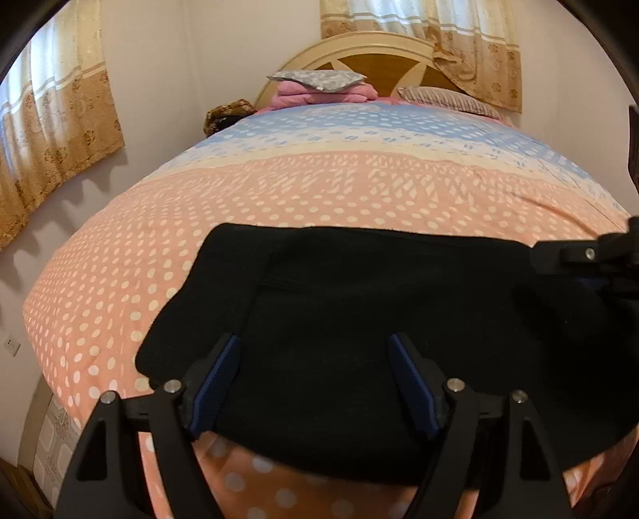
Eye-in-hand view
**From the camera's point of view, how much farther is the point at column 159, row 248 than the point at column 276, row 362, in centimetres? No need to be exact.**
10 cm

**i need the depth for the striped pillow at column 451, row 100
(Unit: centimetres) No need to be exact.**
98 cm

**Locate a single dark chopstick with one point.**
I don't see any single dark chopstick in this image.

**Please tell me the depth of the point at column 226, row 110 as seen from the camera. (Unit: centimetres) No need to be exact.**
130 cm

**Check whether the camera can see a pink dotted cover. (Y/N)**
Y

